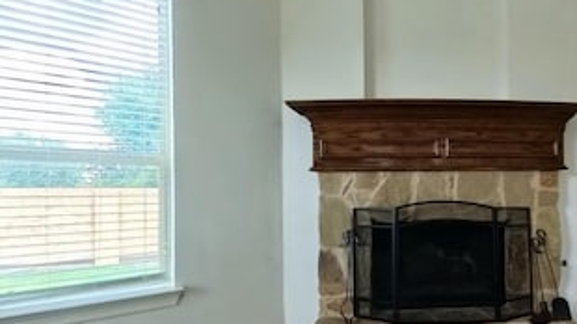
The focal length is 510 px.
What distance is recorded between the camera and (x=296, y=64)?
3.35m

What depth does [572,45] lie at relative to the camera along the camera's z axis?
10.2 ft

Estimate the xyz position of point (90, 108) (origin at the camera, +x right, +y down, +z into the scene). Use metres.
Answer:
(-0.91, -0.25, 2.75)

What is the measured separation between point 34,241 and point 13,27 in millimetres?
938

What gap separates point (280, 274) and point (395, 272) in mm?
826

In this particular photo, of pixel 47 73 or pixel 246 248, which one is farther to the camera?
pixel 246 248

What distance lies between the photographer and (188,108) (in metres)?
3.00

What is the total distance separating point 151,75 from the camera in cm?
292

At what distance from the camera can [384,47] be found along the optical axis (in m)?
3.27

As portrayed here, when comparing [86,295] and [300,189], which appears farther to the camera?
[300,189]

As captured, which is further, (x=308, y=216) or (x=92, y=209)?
(x=308, y=216)

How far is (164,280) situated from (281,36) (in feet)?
5.34

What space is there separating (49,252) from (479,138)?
90.6 inches

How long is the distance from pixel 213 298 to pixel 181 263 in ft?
0.94

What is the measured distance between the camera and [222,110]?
312 cm

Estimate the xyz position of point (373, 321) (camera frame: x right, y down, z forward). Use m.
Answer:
(0.49, 0.90, 2.82)

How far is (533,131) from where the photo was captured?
116 inches

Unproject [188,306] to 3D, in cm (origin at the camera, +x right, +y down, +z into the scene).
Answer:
(-51, 79, 295)

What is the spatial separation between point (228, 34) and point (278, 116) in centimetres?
56

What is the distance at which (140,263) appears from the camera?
9.41 ft

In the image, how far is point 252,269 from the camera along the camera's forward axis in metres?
3.20
